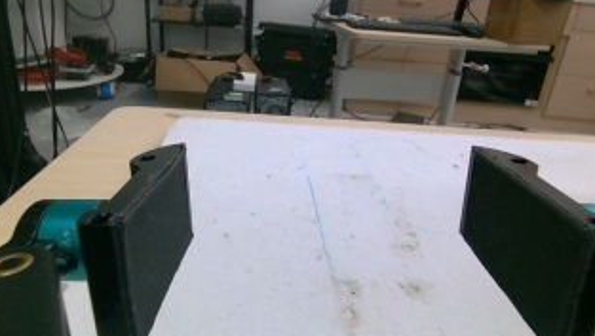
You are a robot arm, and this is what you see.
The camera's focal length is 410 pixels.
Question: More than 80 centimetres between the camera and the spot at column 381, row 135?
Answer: No.

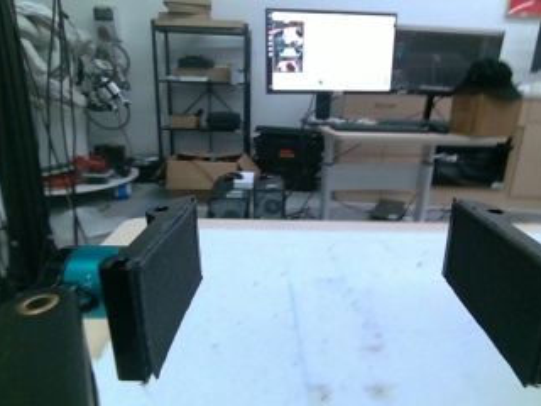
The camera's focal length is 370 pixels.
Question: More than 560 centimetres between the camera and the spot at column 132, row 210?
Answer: No.

